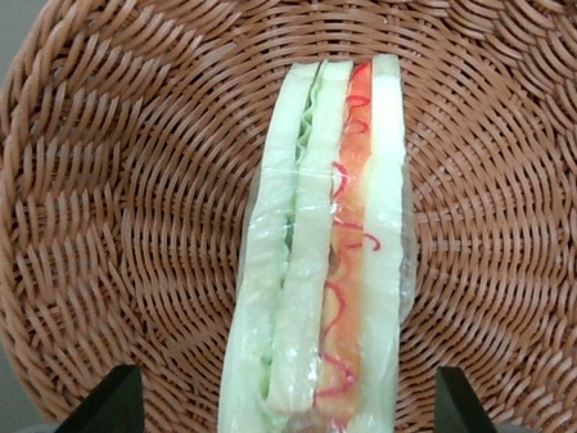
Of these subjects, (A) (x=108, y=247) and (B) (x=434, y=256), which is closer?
(B) (x=434, y=256)

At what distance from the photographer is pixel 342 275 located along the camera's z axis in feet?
0.477

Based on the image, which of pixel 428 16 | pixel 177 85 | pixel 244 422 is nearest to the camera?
pixel 244 422

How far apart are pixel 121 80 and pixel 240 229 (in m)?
0.084

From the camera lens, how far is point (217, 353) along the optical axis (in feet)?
0.839

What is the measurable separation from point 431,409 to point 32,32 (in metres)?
0.243

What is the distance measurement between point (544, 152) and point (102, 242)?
21.3 centimetres

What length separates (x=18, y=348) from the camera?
221 mm

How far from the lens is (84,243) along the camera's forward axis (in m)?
0.242

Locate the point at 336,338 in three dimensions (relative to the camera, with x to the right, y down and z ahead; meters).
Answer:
(0.013, 0.034, 0.137)

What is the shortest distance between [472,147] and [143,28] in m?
0.149

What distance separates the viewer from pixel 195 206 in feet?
0.792

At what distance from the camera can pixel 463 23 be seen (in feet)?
0.678

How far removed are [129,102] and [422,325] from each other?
0.567 feet

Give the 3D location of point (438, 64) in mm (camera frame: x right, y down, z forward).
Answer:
(67, -67, 216)

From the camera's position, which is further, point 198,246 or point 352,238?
point 198,246

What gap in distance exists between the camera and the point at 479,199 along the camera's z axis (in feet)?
0.734

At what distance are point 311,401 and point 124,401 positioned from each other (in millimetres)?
51

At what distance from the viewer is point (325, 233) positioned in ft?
0.499

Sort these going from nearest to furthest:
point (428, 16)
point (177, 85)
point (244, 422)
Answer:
point (244, 422)
point (428, 16)
point (177, 85)

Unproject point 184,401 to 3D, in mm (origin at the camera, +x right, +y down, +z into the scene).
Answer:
(-53, 95, 260)

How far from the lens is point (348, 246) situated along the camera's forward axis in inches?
5.90

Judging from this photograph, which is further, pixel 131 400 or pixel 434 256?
pixel 434 256
